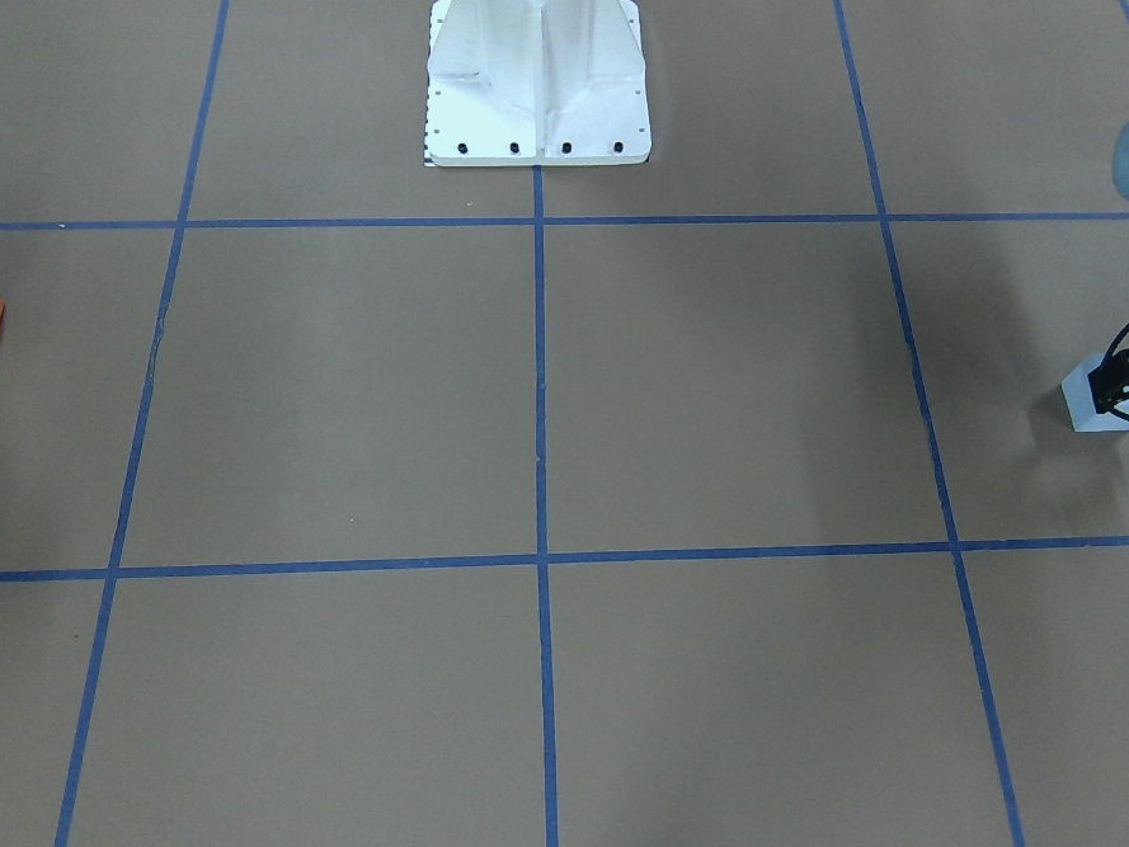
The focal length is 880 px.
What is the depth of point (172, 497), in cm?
84.4
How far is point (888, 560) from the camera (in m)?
0.850
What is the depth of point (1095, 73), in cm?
113.7
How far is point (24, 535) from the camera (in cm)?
81.6
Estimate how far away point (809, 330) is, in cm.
96.0
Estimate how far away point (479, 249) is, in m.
0.977
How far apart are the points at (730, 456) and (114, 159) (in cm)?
77.8
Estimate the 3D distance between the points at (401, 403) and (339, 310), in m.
0.134
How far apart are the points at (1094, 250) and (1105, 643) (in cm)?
46.8
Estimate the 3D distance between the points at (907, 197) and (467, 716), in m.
0.765
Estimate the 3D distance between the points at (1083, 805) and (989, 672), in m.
0.130
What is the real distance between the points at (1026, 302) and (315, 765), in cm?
87.3
